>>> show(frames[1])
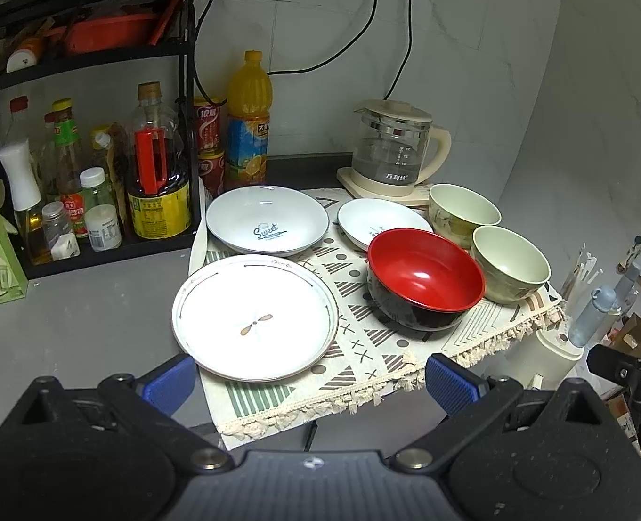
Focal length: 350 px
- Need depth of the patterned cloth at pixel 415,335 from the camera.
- 44.8 centimetres
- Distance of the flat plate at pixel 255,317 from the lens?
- 42.9 centimetres
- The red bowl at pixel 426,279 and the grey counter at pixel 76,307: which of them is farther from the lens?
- The red bowl
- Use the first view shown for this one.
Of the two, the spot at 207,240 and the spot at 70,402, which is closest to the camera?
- The spot at 70,402
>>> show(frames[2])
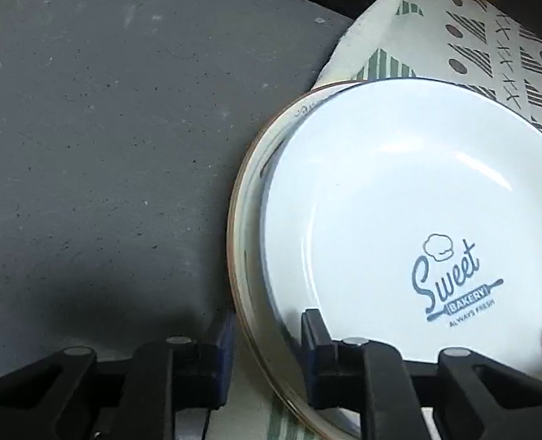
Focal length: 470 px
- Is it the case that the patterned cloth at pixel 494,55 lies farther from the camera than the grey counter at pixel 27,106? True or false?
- True
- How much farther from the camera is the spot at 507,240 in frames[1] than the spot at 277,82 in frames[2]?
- 30.0 centimetres
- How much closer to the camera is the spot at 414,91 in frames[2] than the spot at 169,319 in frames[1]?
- 19.7 centimetres
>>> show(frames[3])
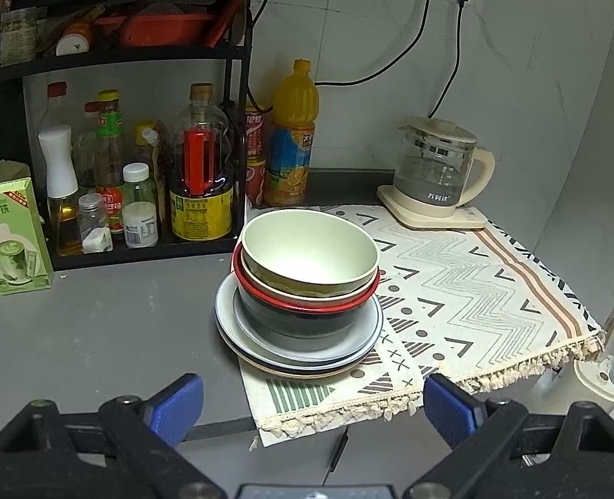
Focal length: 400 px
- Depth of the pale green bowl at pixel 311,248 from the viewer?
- 48.3 centimetres
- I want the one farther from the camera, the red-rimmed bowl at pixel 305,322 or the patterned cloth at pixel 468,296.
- The patterned cloth
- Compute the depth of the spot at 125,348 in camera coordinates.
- 43.1 centimetres
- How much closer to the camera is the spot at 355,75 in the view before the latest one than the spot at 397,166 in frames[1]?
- 39.0 centimetres
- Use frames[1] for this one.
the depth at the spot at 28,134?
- 40.8 centimetres
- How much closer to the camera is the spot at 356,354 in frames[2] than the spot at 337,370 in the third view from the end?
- 27.9 centimetres
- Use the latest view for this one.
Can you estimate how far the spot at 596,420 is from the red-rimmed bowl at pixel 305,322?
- 32.9 centimetres
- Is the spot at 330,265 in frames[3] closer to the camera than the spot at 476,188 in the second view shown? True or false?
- False
